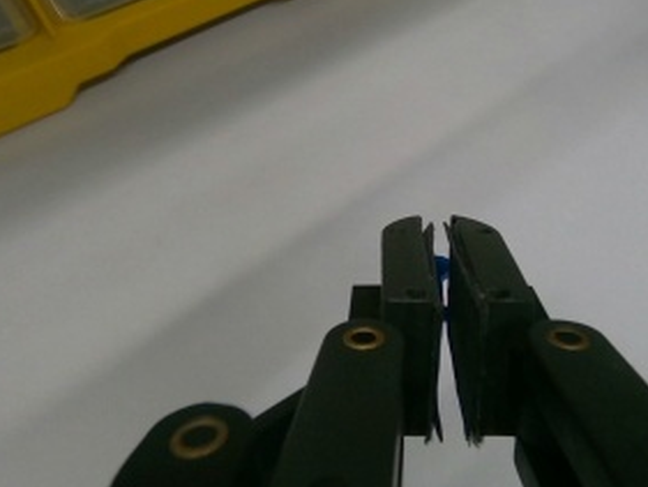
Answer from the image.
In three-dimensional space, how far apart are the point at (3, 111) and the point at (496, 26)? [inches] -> 9.0 in
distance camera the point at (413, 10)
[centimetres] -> 26.0 cm
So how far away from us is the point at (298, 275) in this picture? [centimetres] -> 18.3 cm
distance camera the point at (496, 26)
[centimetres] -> 25.0 cm
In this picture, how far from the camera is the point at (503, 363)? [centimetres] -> 7.7 cm
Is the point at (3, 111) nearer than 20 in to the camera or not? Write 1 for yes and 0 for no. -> 1
